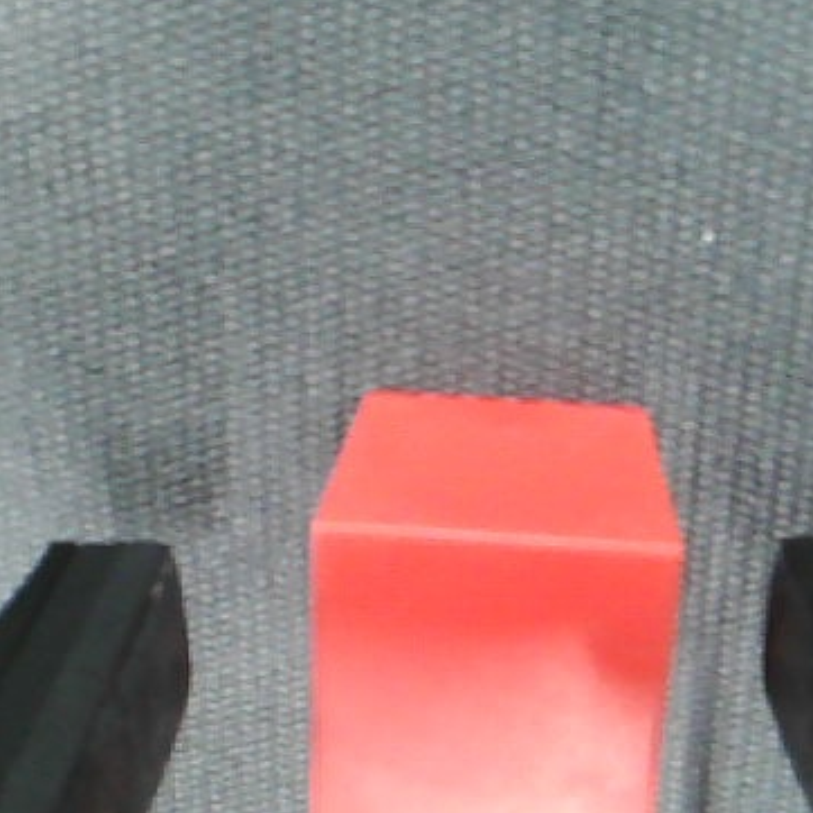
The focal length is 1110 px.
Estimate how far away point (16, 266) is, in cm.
12.7
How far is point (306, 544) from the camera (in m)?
0.134
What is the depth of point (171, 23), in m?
0.117
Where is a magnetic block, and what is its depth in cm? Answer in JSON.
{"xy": [499, 540], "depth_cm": 9.8}
